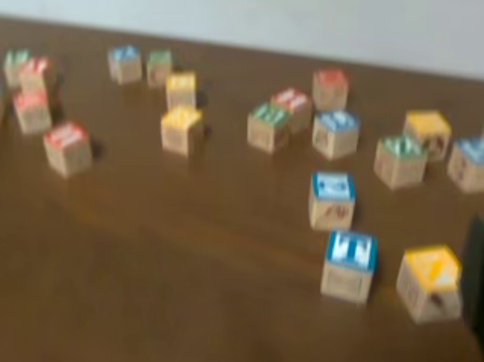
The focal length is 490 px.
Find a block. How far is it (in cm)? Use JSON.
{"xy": [351, 250], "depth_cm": 31.2}
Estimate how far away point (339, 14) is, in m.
0.589
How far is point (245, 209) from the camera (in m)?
0.391
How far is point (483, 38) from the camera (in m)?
0.539
